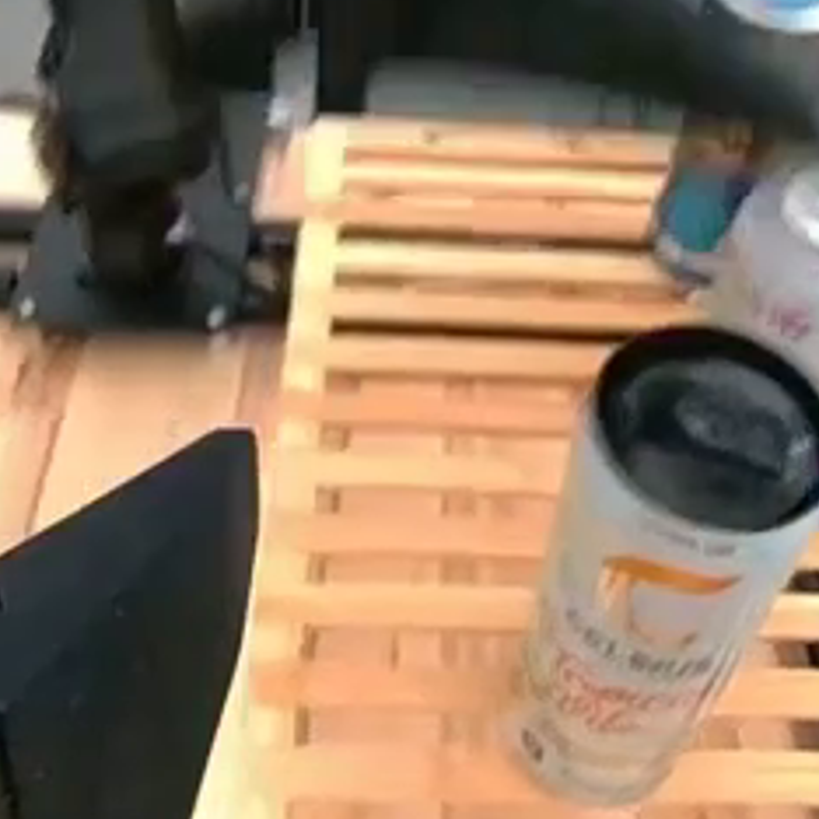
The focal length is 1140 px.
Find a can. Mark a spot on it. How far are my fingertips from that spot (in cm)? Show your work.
Where the fingertips would meet: at (573, 463), depth: about 10.9 cm
Can: at (701, 460), depth: about 24.3 cm
Ahead = object depth - fingertip depth = 24.3 - 10.9 = 13.4 cm
Right of the fingertips: about 4.1 cm
Down from the fingertips: about 2.2 cm
Distance = sqrt(ahead^2 + right^2 + down^2) = sqrt(13.4^2 + 4.1^2 + 2.2^2) = 14.2 cm
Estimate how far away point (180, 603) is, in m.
0.08
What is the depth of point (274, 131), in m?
0.78
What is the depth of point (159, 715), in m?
0.08
